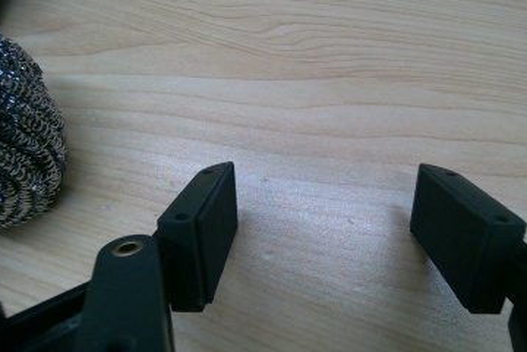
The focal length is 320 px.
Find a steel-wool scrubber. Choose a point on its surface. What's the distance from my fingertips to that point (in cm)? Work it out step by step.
Where the fingertips would meet: pixel (324, 194), depth ~ 11.2 cm
Steel-wool scrubber: pixel (27, 137), depth ~ 9.4 cm
Ahead = object depth - fingertip depth = 9.4 - 11.2 = -1.8 cm
Right of the fingertips ~ -9.0 cm
Down from the fingertips ~ -1.8 cm
Straight-line distance = sqrt(ahead**2 + right**2 + down**2) = sqrt((-1.8)**2 + (-9.0)**2 + (-1.8)**2) = 9.4 cm
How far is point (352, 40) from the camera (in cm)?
15.3
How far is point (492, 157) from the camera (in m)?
0.12
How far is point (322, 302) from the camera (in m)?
0.10
